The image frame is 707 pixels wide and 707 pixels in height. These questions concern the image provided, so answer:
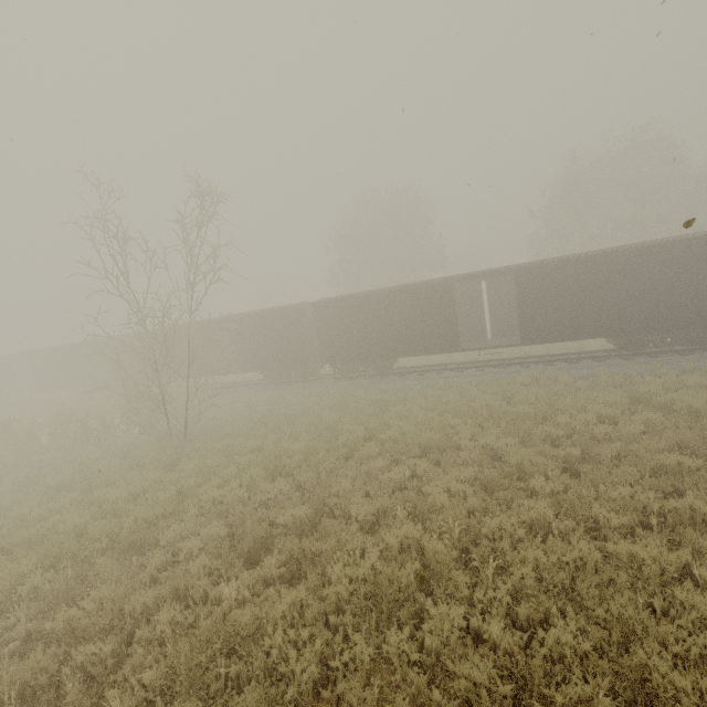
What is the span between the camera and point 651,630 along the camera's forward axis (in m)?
3.92

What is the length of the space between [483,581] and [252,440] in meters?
9.09

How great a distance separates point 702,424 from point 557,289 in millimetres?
8031

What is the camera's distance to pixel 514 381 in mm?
15688

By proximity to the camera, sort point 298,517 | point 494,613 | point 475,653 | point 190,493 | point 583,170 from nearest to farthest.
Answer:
point 475,653, point 494,613, point 298,517, point 190,493, point 583,170

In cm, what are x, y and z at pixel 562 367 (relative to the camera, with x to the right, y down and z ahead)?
(968, 64, 1634)

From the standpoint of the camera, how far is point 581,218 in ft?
105

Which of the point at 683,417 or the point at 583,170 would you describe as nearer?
the point at 683,417

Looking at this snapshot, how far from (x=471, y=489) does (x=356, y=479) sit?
2.72 m

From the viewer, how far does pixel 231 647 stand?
188 inches

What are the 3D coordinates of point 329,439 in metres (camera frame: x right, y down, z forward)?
(-0.80, 2.88, 11.91)

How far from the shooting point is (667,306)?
48.0ft

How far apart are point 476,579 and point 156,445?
13.5m

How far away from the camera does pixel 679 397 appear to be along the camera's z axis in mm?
10438

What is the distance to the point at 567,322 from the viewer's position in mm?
15969

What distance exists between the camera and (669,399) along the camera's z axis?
1071cm

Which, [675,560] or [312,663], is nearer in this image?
[312,663]

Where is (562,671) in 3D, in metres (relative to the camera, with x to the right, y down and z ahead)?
(2.16, 3.28, 3.65)

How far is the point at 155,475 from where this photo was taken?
10.5m

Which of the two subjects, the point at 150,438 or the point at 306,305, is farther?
the point at 306,305

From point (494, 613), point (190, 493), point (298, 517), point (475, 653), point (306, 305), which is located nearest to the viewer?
point (475, 653)
